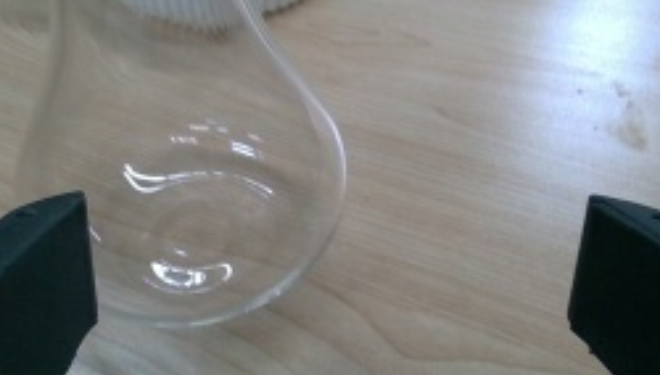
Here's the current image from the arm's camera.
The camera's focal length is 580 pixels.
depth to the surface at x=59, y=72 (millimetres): 254
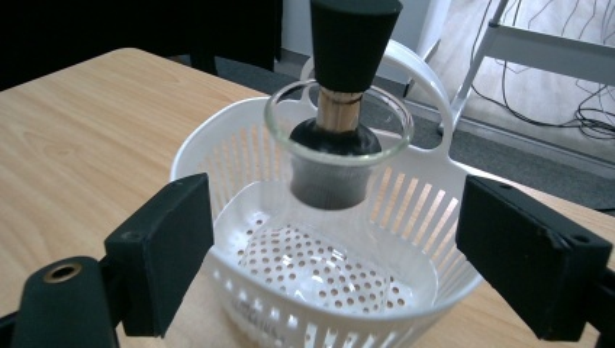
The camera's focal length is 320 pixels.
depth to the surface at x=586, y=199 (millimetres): 1208
